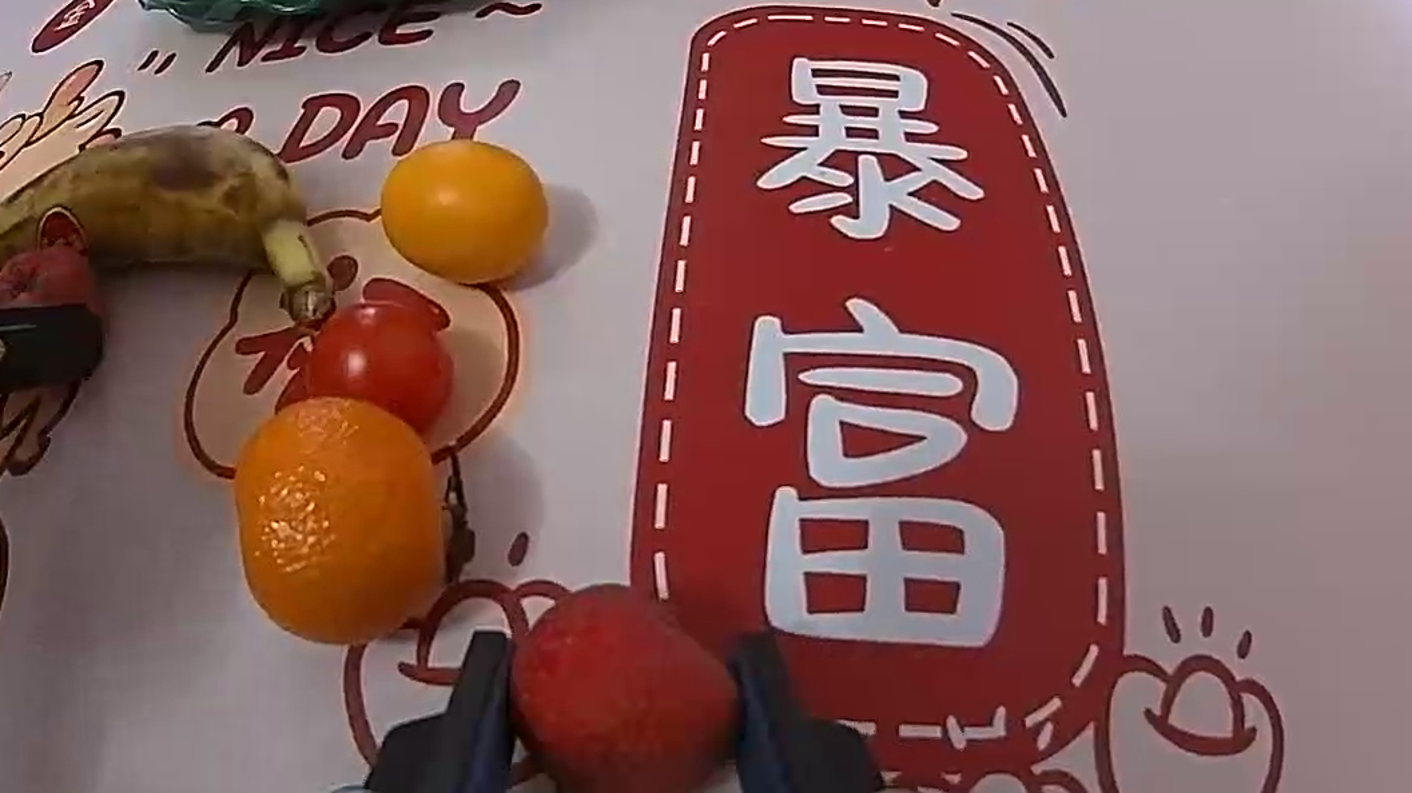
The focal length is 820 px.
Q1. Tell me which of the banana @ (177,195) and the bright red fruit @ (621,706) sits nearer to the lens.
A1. The bright red fruit

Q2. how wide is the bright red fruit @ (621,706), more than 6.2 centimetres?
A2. No

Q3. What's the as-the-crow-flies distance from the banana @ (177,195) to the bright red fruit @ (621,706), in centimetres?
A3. 15.8 centimetres

